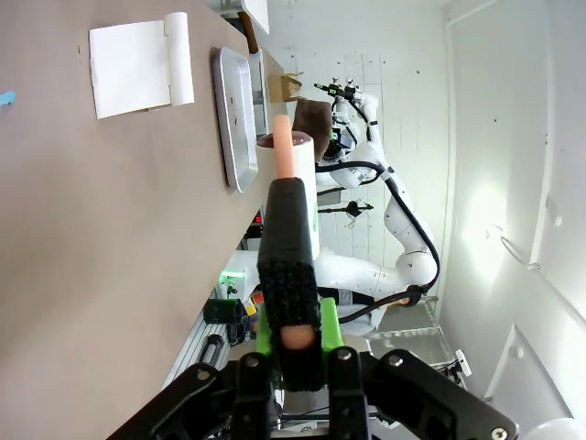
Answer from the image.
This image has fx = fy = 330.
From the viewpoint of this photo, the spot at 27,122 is 19.4 centimetres away.
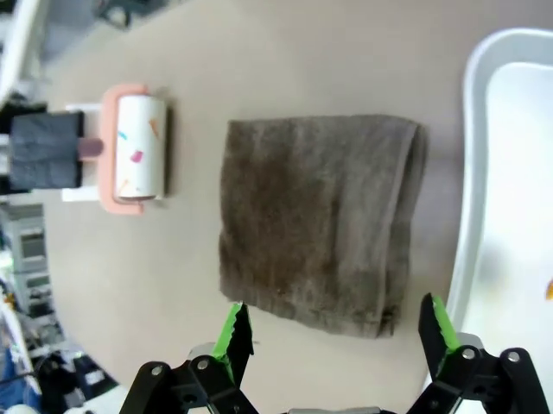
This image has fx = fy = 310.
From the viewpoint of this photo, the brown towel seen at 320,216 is 22.1 centimetres away.
